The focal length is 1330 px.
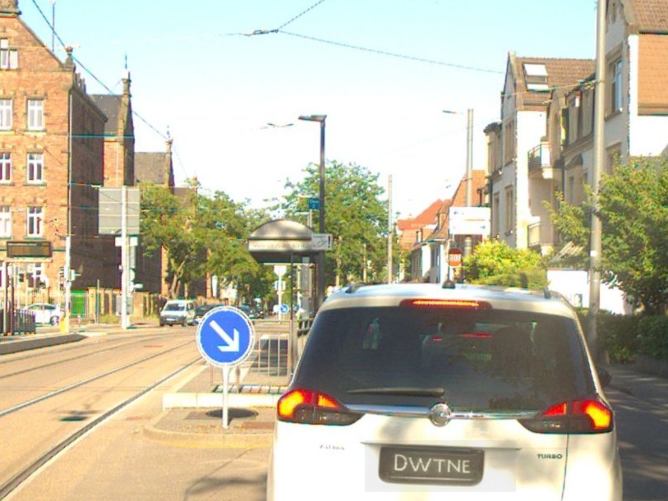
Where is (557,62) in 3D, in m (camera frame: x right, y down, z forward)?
(11.72, -9.40, 69.46)

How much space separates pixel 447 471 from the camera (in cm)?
619

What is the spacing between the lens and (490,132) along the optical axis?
249ft

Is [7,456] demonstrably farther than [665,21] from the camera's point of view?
No

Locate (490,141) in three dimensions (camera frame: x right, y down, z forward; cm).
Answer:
(897, -594, 7583)

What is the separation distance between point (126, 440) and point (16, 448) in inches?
47.7

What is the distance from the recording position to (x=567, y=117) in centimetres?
6349

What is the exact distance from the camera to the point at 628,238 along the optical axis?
3481 centimetres

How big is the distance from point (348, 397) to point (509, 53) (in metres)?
64.6

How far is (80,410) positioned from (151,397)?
2380 millimetres

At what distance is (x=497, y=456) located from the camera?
624 centimetres

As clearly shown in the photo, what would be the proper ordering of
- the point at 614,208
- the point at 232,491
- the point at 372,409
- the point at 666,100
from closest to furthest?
the point at 372,409
the point at 232,491
the point at 614,208
the point at 666,100

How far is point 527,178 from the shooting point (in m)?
66.9

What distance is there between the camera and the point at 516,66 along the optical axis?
6911 centimetres

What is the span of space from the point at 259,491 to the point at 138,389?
13245 mm

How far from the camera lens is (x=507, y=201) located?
7039 cm

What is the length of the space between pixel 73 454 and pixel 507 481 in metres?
8.19

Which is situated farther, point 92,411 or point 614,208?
point 614,208

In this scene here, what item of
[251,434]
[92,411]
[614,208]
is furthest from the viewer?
[614,208]

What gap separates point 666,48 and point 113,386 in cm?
3147

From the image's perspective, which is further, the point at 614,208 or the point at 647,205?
the point at 614,208

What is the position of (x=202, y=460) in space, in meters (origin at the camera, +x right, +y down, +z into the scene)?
(-1.28, 1.96, 12.93)

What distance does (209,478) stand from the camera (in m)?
11.6
